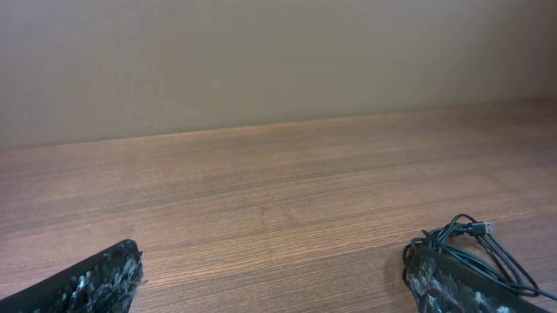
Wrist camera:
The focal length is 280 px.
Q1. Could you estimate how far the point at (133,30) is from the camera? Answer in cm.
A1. about 50.0 centimetres

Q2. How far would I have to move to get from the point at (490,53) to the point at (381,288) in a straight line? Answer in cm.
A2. about 72.4 centimetres

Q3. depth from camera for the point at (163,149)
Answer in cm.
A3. about 53.6 centimetres

